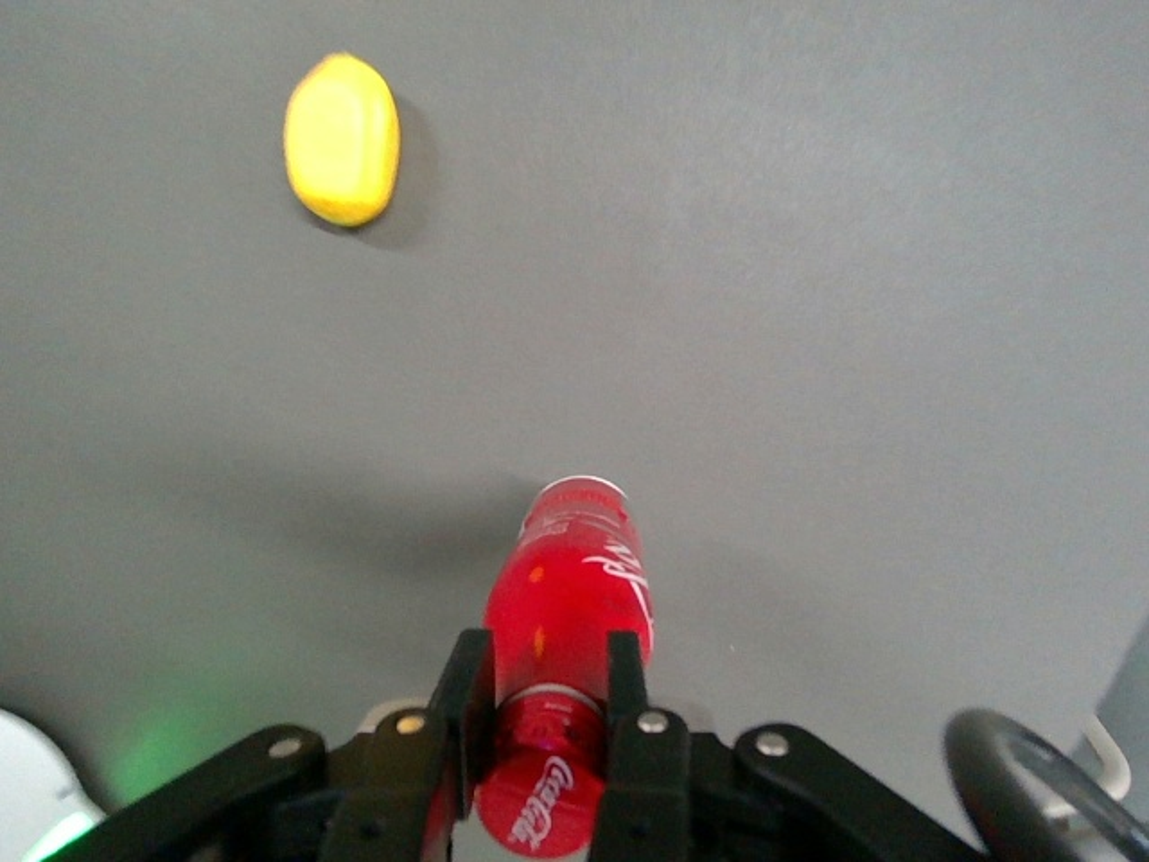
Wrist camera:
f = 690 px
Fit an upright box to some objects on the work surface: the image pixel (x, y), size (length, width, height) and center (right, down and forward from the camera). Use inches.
1. yellow lemon: [342, 137], [3.1, 2.0, 1.7], [-4.6, -5.9, 14.2] in

